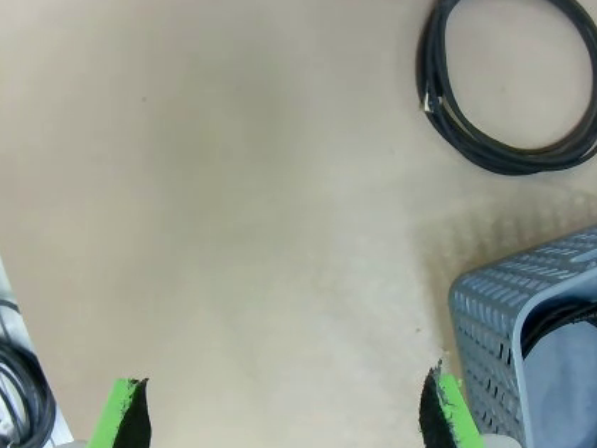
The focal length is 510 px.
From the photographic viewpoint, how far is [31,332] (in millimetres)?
344

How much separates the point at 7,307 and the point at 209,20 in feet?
1.188

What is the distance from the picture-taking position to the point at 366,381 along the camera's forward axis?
1.184ft

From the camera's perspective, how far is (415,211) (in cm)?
35.6

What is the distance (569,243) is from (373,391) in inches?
7.07

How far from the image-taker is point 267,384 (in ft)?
1.170

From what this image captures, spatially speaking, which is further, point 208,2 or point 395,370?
point 395,370

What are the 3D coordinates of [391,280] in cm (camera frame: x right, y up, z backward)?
(6.6, -4.0, -35.8)

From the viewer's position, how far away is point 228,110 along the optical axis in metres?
0.344

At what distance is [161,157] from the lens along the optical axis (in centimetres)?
34.3

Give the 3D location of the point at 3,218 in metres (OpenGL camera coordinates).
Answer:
(-0.219, 0.006, -0.338)

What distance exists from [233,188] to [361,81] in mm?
116

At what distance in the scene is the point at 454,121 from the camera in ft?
1.129

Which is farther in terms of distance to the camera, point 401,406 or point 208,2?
point 401,406

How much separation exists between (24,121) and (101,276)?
12.9 cm

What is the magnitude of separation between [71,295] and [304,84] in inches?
8.80

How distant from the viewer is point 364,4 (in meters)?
0.345

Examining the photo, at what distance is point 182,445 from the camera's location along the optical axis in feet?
1.167

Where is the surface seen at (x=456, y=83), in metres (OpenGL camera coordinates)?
(0.115, 0.103, -0.352)

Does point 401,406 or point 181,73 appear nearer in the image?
point 181,73

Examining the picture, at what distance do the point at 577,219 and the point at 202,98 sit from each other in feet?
0.979
